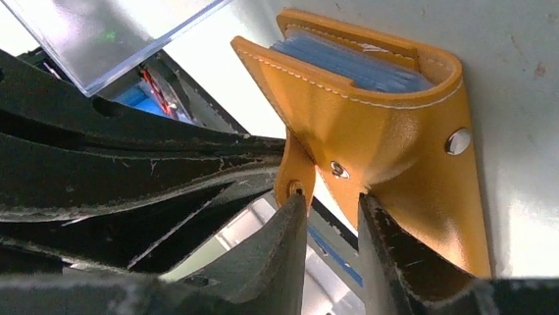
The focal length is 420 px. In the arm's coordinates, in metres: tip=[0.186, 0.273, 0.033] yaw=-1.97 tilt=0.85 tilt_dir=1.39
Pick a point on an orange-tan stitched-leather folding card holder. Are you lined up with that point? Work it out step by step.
Orange-tan stitched-leather folding card holder: at (377, 129)
Going straight down, the gripper lands at: (341, 190)
Offset right in the picture ≈ 0.012 m
Offset up in the picture ≈ 0.056 m
Picture right, in the arm's axes = (cos(yaw), sin(yaw)) = (cos(-1.97), sin(-1.97)) = (-0.389, -0.921)
Picture up, in the arm's axes = (-sin(yaw), cos(yaw)) = (0.921, -0.389)
Move = offset right × picture right + offset up × picture up = 0.012 × (-0.389, -0.921) + 0.056 × (0.921, -0.389) = (0.047, -0.033) m
Target = tip + move = (0.186, 0.273) + (0.047, -0.033) = (0.233, 0.240) m
Distance to move = √(0.047² + (-0.033)²) = 0.057 m
Lined up (within 0.02 m)? 0.057 ≥ 0.02, so no
